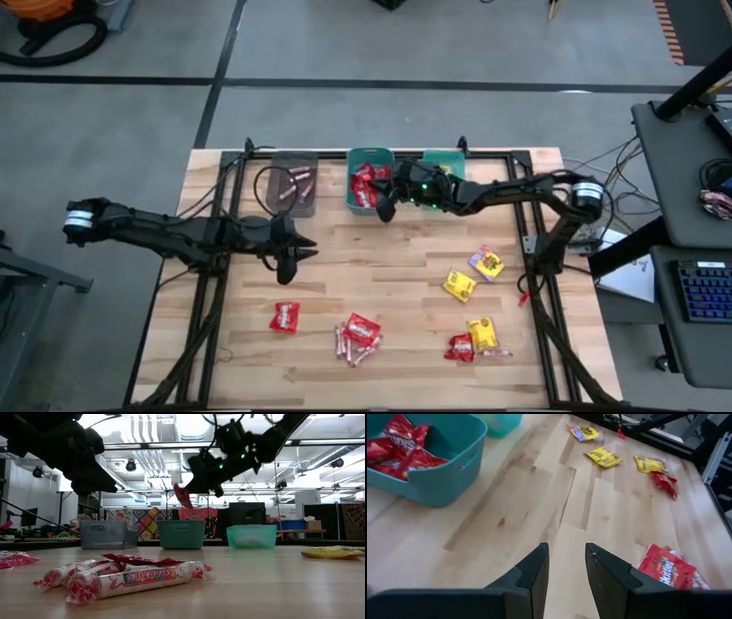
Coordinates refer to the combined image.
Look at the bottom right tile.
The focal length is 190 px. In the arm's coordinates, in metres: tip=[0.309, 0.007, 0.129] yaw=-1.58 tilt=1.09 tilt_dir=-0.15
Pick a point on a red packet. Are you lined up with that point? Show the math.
Red packet: pixel (666, 568)
Where the gripper would land if it went straight down: (528, 611)
Gap right in the image ≈ 0.208 m
Gap up in the image ≈ 0.072 m
Image right, in the arm's axes = (cos(yaw), sin(yaw)) = (cos(-1.58), sin(-1.58)) = (-0.009, -1.000)
Image up, in the arm's axes = (-sin(yaw), cos(yaw)) = (1.000, -0.009)
Move = gap right * image right + gap up * image up = 0.208 * (-0.009, -1.000) + 0.072 * (1.000, -0.009) = (0.070, -0.209) m
New position = tip + move = (0.309, 0.007) + (0.070, -0.209) = (0.379, -0.202) m
Distance to move = sqrt(0.070^2 + (-0.209)^2) = 0.220 m
Lined up (within 0.02 m)? 0.220 >= 0.02, so no
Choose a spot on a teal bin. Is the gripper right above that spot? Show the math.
Teal bin: pixel (435, 481)
Where the gripper would land if it went straight down: (528, 611)
Gap right in the image ≈ -0.130 m
Gap up in the image ≈ 0.113 m
Image right, in the arm's axes = (cos(yaw), sin(yaw)) = (cos(-1.58), sin(-1.58)) = (-0.009, -1.000)
Image up, in the arm's axes = (-sin(yaw), cos(yaw)) = (1.000, -0.009)
Move = gap right * image right + gap up * image up = -0.130 * (-0.009, -1.000) + 0.113 * (1.000, -0.009) = (0.114, 0.129) m
New position = tip + move = (0.309, 0.007) + (0.114, 0.129) = (0.423, 0.136) m
Distance to move = sqrt(0.114^2 + 0.129^2) = 0.172 m
Lined up (within 0.02 m)? 0.172 >= 0.02, so no
